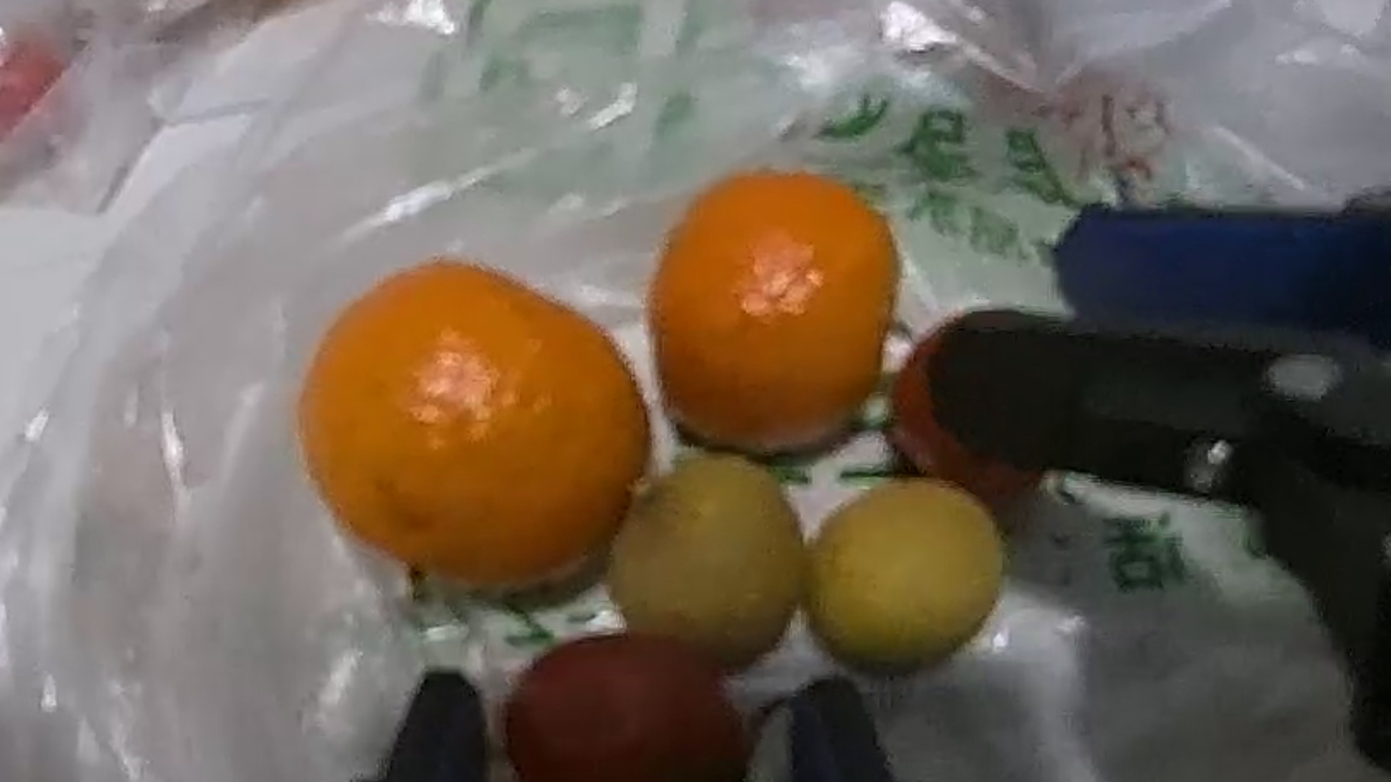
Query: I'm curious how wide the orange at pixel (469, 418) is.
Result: 41 millimetres
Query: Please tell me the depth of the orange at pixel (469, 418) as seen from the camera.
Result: 116 millimetres
